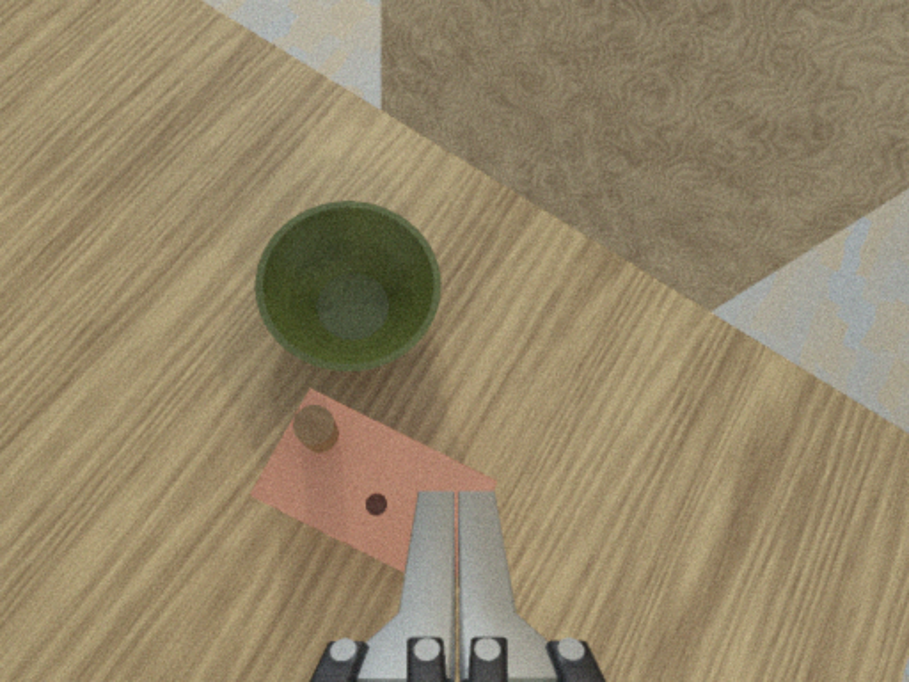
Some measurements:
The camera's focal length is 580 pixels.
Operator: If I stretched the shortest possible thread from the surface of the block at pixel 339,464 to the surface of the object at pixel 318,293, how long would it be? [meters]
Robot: 0.015
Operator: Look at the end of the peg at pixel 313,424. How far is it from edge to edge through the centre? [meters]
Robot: 0.013
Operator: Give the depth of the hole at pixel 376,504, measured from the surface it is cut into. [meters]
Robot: 0.010
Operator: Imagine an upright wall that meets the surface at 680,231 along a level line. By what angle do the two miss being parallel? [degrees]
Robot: 0
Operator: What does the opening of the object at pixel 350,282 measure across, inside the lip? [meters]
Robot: 0.076
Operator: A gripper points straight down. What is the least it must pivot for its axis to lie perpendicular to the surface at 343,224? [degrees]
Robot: 59
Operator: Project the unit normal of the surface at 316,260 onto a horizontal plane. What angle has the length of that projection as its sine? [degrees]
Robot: 54
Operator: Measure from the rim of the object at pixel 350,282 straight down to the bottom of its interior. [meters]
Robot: 0.031
